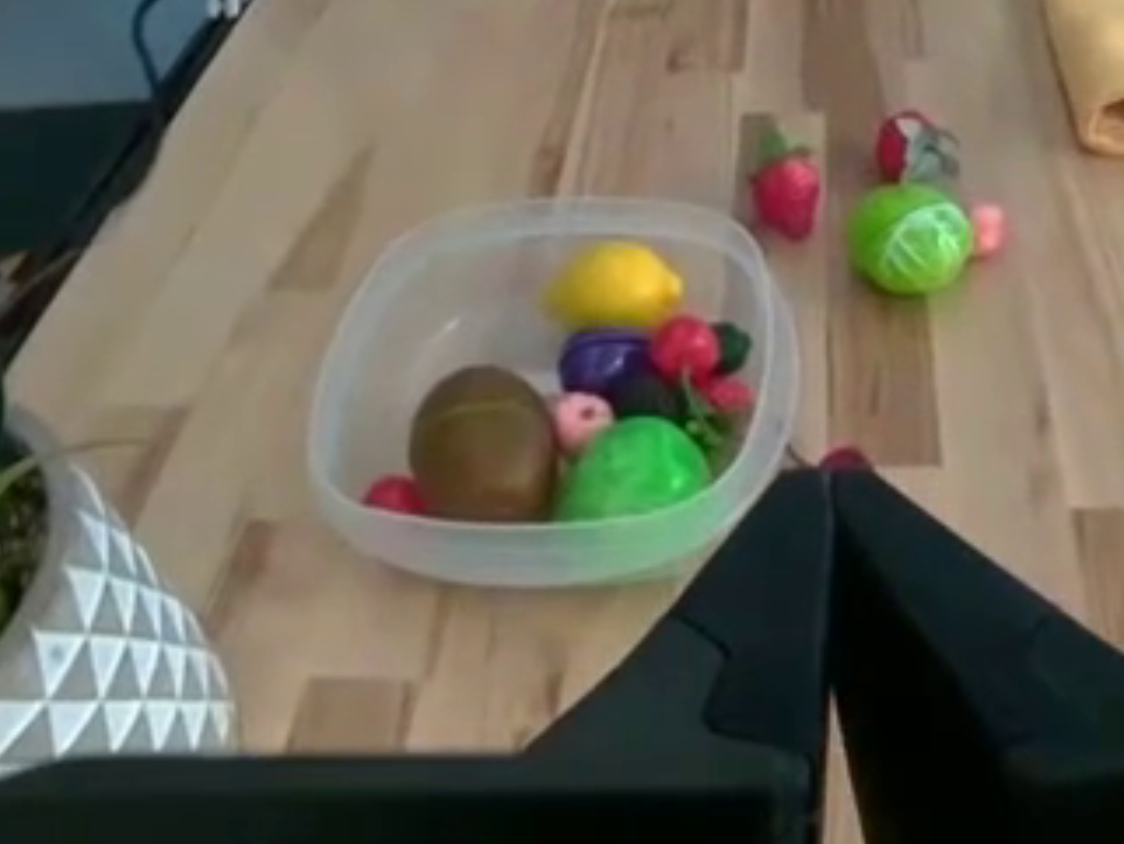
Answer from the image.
If the photo were rotated 90 degrees clockwise, would the green ball at pixel <905, 229> appear below or above the yellow lemon at pixel <618, 288>? below
If this photo were rotated 90 degrees counterclockwise, would the green ball at pixel <905, 229> end up nearer the bottom or top? top
